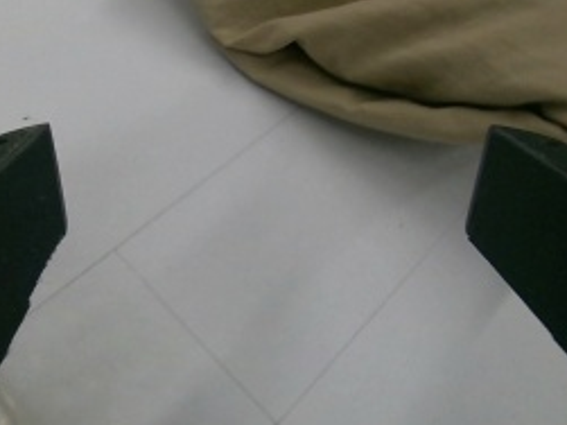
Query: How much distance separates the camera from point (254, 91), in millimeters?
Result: 251 mm.
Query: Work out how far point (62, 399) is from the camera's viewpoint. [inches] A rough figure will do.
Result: 6 in.
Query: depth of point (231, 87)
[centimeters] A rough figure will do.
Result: 25 cm.
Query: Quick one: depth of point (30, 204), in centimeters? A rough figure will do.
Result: 8 cm.
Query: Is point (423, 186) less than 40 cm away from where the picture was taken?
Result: Yep.
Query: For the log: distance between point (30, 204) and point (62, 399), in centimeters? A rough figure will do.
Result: 11 cm.
